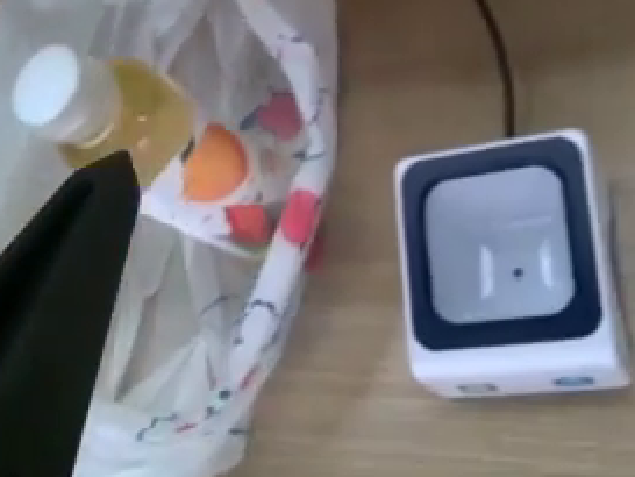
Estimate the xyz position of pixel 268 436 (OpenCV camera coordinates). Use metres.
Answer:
(-0.026, 0.110, 0.431)

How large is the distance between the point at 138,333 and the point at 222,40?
0.657 feet

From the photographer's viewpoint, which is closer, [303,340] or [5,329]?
[5,329]

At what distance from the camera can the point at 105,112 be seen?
329mm

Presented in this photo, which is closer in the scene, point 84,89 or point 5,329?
point 5,329

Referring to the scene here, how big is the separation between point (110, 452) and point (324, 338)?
0.13m

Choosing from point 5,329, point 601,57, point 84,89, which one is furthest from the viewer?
point 601,57

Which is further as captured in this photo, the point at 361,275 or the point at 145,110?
the point at 361,275

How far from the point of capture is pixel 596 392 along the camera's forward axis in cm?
36.0

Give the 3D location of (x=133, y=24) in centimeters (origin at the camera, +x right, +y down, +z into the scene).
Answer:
(-12.1, -14.3, 51.1)

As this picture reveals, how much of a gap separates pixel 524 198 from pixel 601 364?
78mm

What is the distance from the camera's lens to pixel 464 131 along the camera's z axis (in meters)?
0.43

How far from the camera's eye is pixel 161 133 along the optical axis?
34.6 cm

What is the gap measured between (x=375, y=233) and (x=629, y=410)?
0.543 ft

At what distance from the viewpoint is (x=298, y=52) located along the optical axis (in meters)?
0.38

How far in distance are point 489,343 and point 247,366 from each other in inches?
4.58

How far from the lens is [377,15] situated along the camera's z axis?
0.48 metres

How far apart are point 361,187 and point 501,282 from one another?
0.14 m

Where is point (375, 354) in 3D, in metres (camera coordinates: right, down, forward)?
(0.033, 0.063, 0.416)

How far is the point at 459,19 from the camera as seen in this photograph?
1.485 ft

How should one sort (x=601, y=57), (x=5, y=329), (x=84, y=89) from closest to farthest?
(x=5, y=329) → (x=84, y=89) → (x=601, y=57)

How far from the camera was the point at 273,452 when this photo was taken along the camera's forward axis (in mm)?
427

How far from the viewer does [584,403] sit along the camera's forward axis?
36.1 cm
